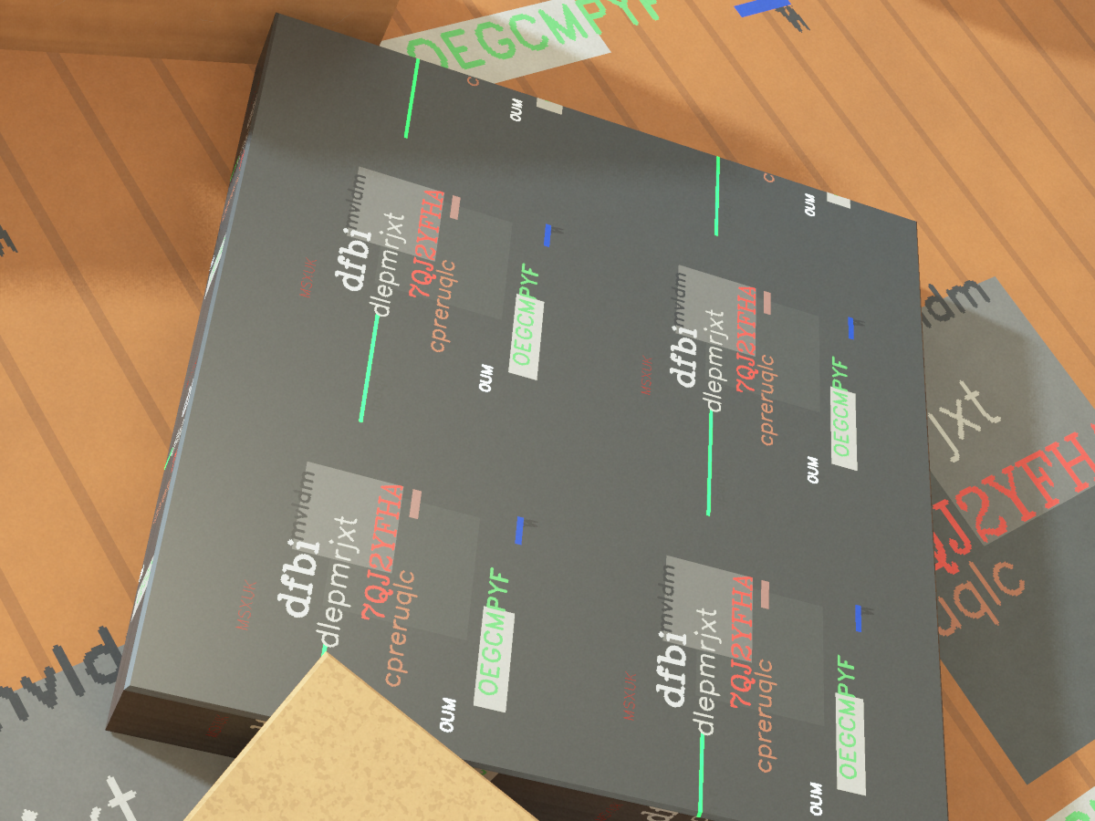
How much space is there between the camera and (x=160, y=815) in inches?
13.37

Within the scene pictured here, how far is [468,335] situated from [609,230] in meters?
0.05

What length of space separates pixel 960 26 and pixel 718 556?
0.24 metres

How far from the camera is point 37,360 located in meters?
0.38

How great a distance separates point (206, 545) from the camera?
0.35m

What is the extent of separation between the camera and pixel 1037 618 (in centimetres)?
44.4

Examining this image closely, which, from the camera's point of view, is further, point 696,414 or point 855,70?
point 855,70

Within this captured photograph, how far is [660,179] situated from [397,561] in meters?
0.13

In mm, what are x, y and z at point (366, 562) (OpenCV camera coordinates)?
(-36, 30, 358)

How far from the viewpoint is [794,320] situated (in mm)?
435

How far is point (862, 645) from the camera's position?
39.3 cm

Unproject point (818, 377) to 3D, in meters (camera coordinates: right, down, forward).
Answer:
(0.064, -0.008, 0.428)

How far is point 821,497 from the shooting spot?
41.0cm

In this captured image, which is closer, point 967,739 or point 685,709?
point 685,709

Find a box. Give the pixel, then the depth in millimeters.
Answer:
(549, 457), 388 millimeters

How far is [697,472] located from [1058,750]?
112 millimetres

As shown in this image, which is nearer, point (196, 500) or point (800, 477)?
point (196, 500)

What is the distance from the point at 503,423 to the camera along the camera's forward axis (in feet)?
1.27
